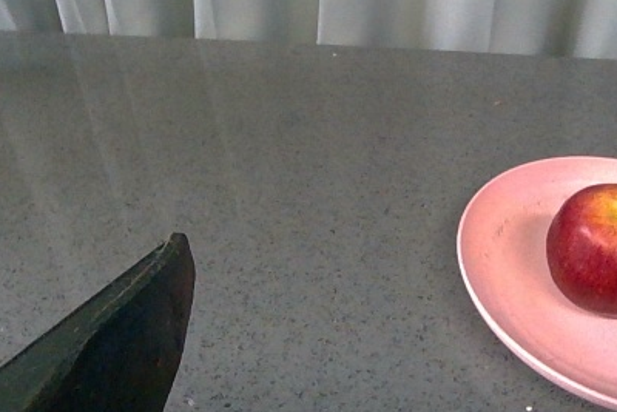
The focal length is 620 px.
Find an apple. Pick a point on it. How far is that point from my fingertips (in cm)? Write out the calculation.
Where the fingertips would meet: pixel (432, 260), depth ≈ 10.2 cm
Apple: pixel (614, 241), depth ≈ 35.8 cm
Forward = object depth - fingertip depth = 35.8 - 10.2 = 25.6 cm
Right of the fingertips ≈ 12.9 cm
Down from the fingertips ≈ 4.3 cm
Distance = √(forward² + right² + down²) = √(25.6² + 12.9² + 4.3²) = 29.0 cm
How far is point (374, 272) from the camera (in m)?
0.422
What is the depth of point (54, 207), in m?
0.484
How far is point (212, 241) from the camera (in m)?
0.449
